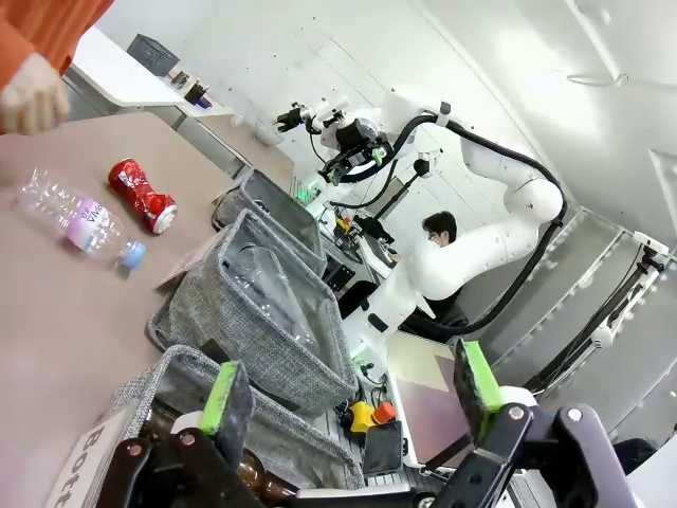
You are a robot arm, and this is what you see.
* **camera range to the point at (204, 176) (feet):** 2.9
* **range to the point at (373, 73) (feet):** 10.1
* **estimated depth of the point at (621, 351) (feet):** 7.6
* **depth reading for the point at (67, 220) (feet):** 1.2
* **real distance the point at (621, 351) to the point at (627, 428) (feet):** 2.0
